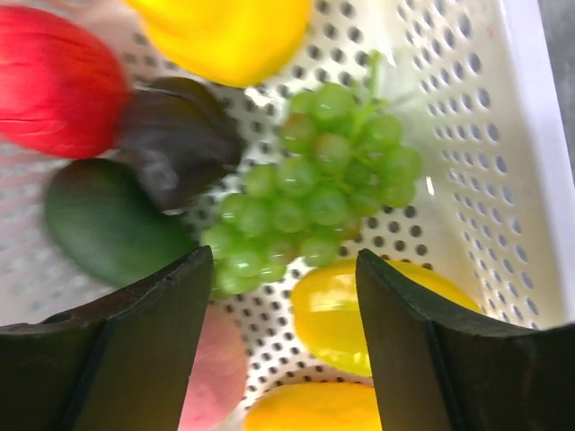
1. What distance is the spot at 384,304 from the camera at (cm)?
It's 10.3 centimeters away.
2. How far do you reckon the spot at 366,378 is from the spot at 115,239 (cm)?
That's roughly 17.0 centimeters.
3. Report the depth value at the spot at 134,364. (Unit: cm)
About 8.0 centimeters from the camera.
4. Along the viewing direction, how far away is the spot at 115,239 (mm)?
Somewhere near 171 millimeters.
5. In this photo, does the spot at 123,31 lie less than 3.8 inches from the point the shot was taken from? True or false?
false
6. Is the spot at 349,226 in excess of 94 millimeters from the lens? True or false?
true
